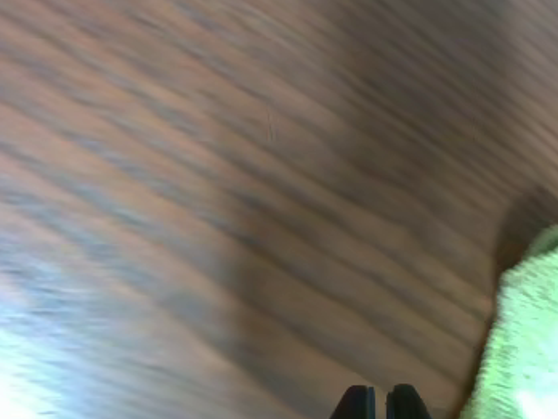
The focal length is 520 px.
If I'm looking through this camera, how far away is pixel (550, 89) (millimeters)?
189 millimetres

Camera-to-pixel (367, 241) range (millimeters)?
174 millimetres

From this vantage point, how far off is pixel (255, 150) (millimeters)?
169 millimetres

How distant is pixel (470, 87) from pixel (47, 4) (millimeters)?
136 millimetres

